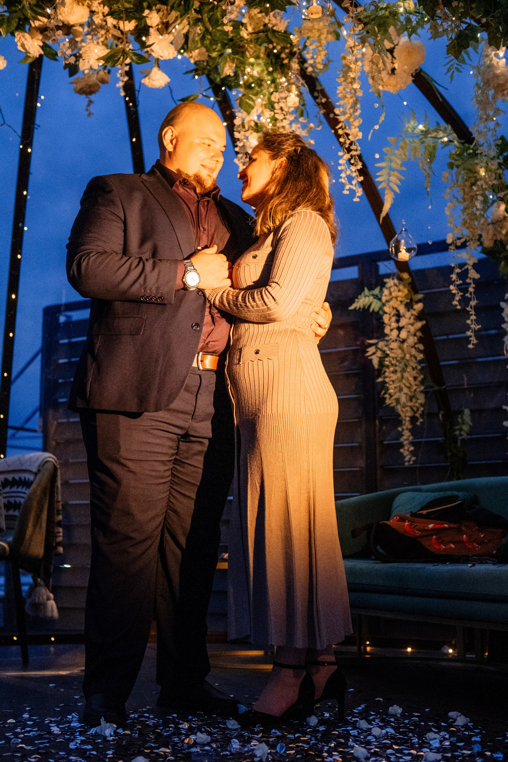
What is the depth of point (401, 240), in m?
3.404
